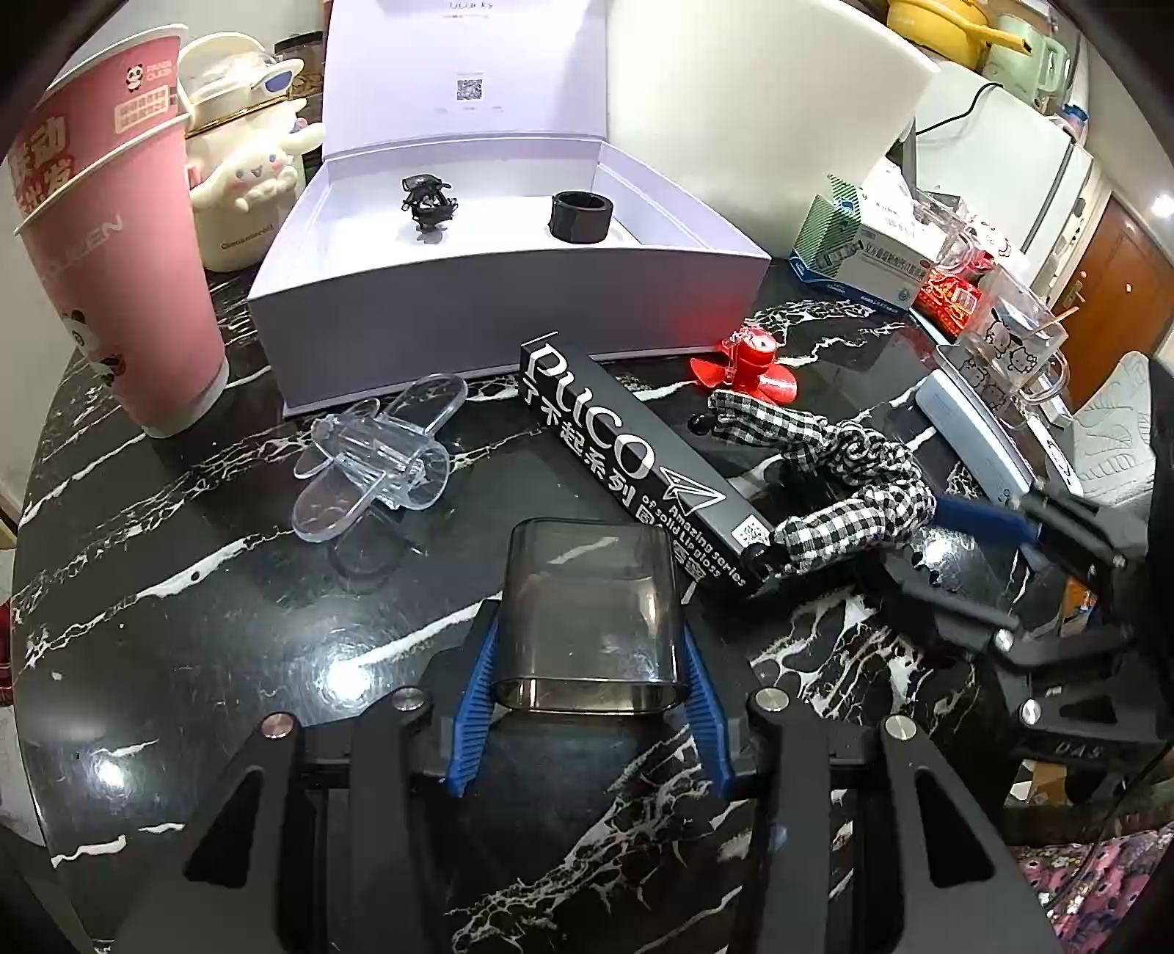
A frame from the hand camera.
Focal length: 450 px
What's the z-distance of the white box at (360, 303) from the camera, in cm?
13.4 cm
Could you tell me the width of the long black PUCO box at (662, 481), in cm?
2.9 cm
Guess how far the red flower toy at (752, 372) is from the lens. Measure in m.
0.188 m
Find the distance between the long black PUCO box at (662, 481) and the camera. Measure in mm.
134 mm
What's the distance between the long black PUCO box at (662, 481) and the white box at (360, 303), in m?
0.121 m
